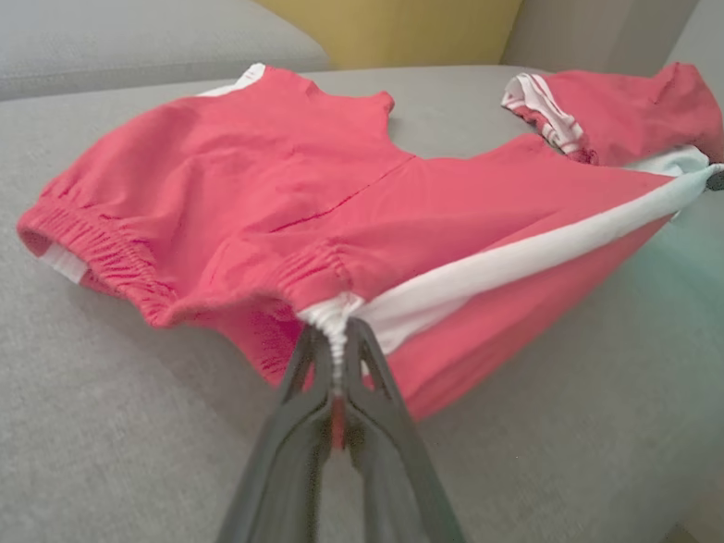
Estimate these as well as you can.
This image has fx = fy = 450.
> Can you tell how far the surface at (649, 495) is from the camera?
21.5 cm
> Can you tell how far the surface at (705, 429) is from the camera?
25.2 cm
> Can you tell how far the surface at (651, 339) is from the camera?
27.6 cm
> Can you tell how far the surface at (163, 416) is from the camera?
16.7 cm
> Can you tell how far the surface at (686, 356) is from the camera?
27.7 cm
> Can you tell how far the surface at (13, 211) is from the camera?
22.9 cm
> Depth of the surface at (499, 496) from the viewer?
18.7 cm
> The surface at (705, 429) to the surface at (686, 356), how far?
4.5 cm
